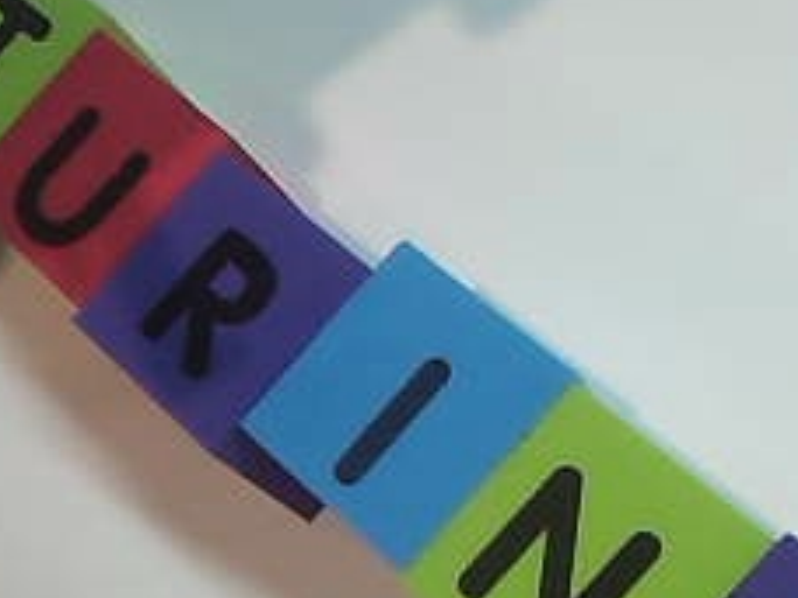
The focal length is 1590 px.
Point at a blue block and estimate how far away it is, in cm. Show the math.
Position in the image: (421, 386)
Opposite edges: (322, 495), (491, 308)
Apparent span = √((491 − 322)² + (495 − 308)²) = 252 px
Actual span ≈ 4.9 cm
Distance = focal length × actual span / apparent span = 1590 × 4.9 / 252 = 30.9 cm
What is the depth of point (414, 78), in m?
0.40
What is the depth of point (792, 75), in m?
0.36
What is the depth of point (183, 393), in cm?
32.8
